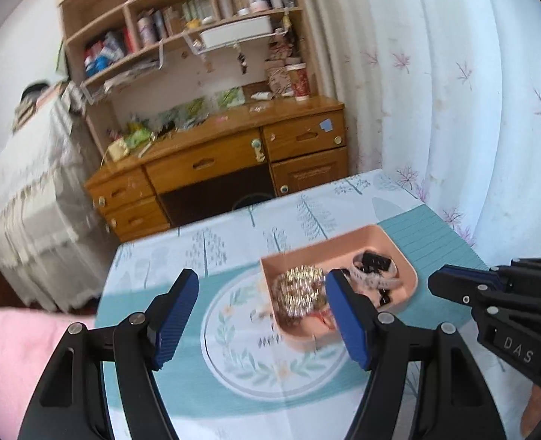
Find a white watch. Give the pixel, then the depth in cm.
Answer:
(371, 269), 27.9 cm

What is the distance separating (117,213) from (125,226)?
0.076 m

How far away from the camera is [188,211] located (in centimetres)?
97.1

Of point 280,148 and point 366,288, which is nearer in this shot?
point 366,288

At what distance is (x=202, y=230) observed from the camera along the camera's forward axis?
1.506ft

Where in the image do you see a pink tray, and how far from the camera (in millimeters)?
[412, 273], 223 millimeters

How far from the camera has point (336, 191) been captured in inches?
18.31

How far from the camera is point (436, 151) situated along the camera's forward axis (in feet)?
1.348

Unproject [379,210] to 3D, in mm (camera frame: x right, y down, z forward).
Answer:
(200, -16, 392)

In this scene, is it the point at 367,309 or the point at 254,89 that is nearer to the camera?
the point at 367,309

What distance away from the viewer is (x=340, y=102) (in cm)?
80.0

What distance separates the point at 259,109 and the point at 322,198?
0.691 metres

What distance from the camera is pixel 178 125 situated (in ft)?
3.711

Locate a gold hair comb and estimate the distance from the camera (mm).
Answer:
[300, 292], 291 mm

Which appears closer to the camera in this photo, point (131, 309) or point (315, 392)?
point (315, 392)

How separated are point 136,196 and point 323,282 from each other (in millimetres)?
901

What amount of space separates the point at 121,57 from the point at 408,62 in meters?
1.227

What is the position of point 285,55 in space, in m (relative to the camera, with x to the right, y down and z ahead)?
(0.088, -0.865, 0.992)

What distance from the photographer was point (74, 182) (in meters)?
0.823

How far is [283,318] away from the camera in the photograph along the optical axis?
10.71 inches
